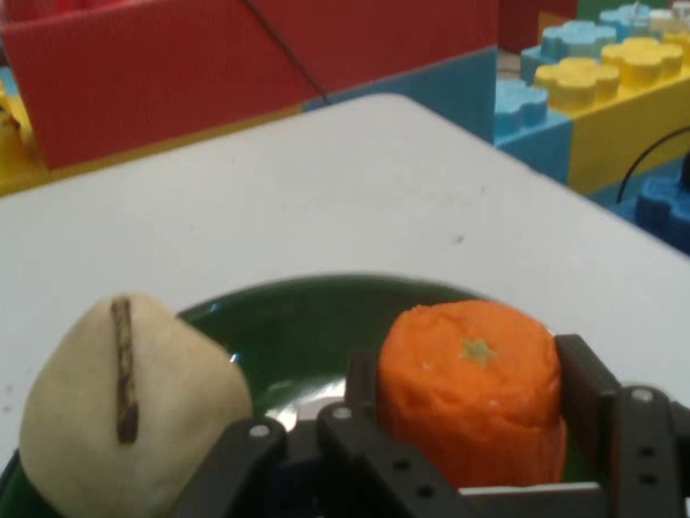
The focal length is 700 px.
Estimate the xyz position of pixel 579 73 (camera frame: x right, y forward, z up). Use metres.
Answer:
(0.384, 1.158, 0.305)

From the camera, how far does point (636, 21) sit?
1348 mm

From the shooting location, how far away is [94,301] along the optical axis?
38.9 cm

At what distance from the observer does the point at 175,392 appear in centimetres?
21.9

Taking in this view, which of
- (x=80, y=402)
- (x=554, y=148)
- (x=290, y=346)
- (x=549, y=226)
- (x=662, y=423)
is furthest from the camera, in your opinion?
(x=554, y=148)

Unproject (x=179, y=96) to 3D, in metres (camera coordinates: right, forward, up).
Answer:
(-0.184, 0.782, 0.182)

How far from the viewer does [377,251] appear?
1.334ft

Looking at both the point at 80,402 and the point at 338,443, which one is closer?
the point at 338,443

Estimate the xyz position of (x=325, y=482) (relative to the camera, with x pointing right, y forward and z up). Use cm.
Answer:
(-0.4, 13.7, -4.4)

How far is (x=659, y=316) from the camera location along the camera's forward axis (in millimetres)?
341

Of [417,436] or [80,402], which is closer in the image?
[417,436]

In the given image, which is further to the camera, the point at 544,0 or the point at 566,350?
the point at 544,0

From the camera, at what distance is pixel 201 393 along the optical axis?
0.226 metres

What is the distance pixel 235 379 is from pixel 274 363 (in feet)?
0.247

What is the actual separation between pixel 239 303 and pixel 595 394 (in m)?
0.201

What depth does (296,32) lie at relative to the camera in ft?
2.661

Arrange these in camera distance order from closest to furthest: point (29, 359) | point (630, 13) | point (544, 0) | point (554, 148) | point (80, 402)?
point (80, 402)
point (29, 359)
point (554, 148)
point (630, 13)
point (544, 0)

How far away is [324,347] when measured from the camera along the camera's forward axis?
32.2 centimetres

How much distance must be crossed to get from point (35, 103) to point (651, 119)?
3.166 feet

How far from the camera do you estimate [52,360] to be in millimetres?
226

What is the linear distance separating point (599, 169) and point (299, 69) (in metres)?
0.605

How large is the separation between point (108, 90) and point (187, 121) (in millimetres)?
94
